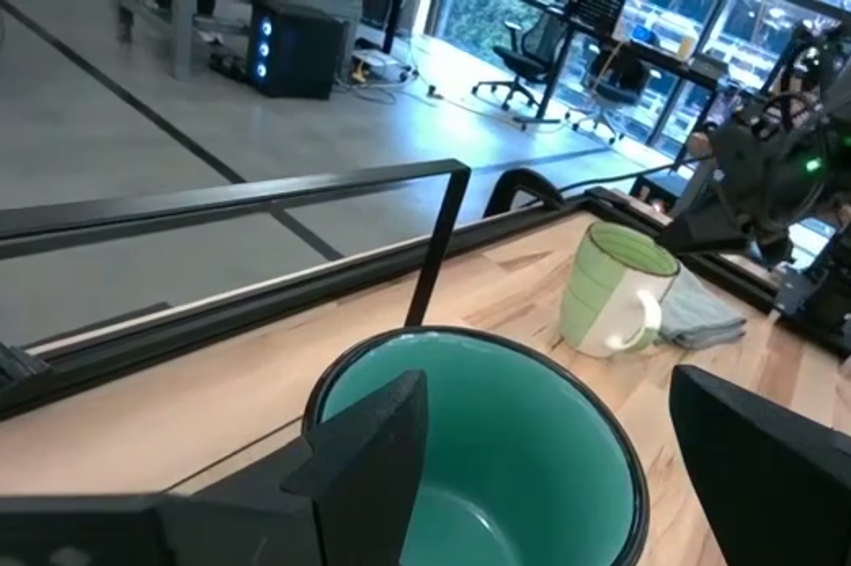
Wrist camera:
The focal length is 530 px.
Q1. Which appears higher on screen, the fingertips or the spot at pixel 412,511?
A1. the fingertips

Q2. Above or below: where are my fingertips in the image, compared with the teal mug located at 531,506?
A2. above

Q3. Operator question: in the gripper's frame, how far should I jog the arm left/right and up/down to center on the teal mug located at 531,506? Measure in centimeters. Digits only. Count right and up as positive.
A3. 0.4, -10.3

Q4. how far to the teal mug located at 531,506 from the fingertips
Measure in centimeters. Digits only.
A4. 13.3

